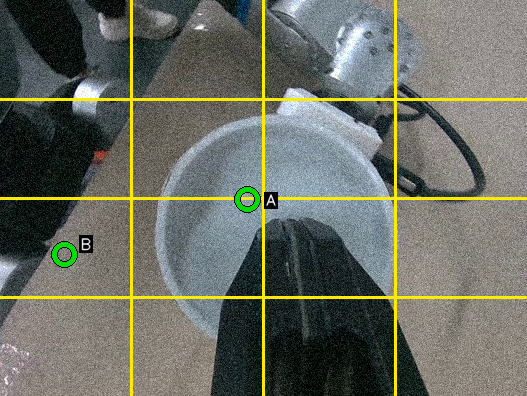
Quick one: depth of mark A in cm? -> 10.4
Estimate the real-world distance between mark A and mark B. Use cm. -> 17.3
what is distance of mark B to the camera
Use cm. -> 21.4
